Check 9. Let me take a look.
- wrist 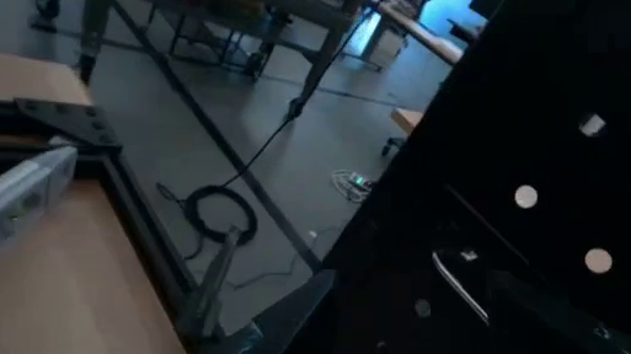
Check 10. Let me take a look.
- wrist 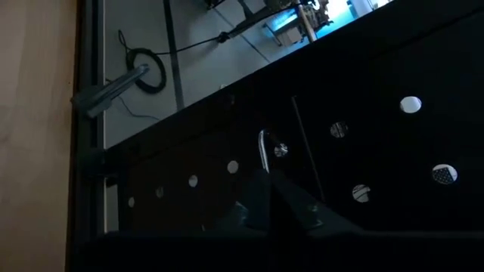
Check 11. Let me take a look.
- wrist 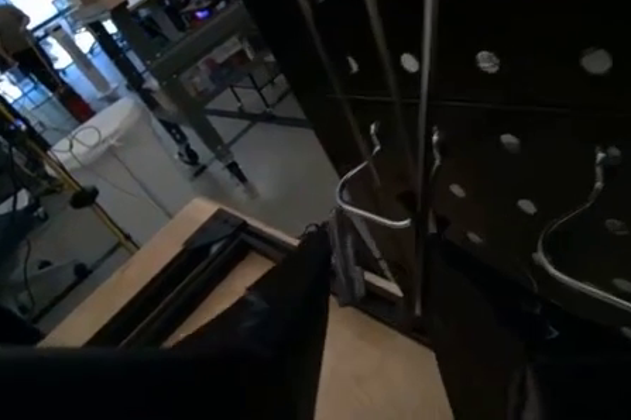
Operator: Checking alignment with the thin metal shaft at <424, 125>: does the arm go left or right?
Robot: Right
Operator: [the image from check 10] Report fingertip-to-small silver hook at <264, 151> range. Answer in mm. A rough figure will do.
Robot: 33 mm
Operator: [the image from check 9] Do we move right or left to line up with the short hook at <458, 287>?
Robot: Right
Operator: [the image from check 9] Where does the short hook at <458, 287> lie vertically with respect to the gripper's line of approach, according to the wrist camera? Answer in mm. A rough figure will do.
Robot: 29 mm down
